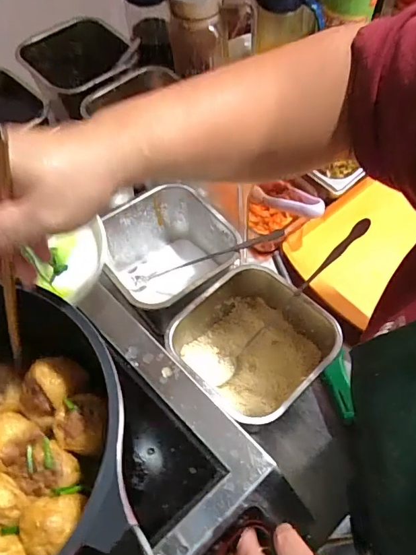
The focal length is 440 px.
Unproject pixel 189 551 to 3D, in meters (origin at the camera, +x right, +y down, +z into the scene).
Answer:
(-0.016, 0.225, 0.330)

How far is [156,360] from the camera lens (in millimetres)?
427

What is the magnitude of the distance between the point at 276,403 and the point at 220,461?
0.13 metres

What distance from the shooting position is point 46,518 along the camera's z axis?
305 mm

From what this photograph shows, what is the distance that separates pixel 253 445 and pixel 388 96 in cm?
29.0

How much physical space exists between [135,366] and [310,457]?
0.23 meters

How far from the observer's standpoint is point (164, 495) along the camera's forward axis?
0.49 meters

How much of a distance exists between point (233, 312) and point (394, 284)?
262 millimetres

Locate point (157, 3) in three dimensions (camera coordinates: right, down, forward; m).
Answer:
(-0.073, -0.420, 0.775)

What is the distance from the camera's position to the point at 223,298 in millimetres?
511

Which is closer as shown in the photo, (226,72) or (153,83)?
(226,72)

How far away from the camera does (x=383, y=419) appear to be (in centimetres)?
27.2

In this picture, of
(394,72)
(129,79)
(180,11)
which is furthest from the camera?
(129,79)

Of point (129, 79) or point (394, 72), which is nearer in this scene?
point (394, 72)

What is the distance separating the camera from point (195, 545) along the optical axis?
13.07 inches

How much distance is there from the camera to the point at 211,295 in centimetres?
49.5

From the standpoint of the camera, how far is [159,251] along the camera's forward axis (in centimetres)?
65.0

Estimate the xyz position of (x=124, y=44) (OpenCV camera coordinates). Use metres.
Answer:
(-0.126, -0.358, 0.773)

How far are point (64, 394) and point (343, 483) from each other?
31.4cm

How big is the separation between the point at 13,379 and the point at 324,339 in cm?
31.4

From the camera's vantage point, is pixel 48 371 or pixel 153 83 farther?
pixel 153 83

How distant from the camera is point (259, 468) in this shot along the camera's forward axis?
360 mm

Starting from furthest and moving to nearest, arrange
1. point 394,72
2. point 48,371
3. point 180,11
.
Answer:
point 180,11, point 48,371, point 394,72
